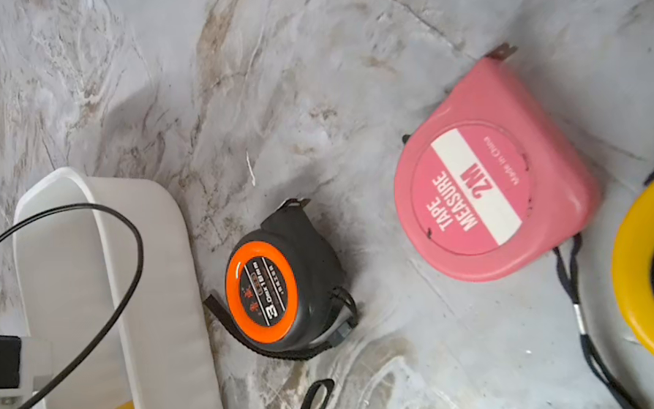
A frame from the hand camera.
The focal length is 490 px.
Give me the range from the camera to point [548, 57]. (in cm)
Approx. 17.7 cm.

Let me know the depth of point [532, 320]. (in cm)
Approx. 18.4 cm.

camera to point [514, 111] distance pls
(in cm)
Approx. 16.4 cm.

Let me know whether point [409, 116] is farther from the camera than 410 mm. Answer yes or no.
No.

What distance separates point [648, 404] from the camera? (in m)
Approx. 0.164 m.

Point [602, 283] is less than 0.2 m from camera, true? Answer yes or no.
Yes.

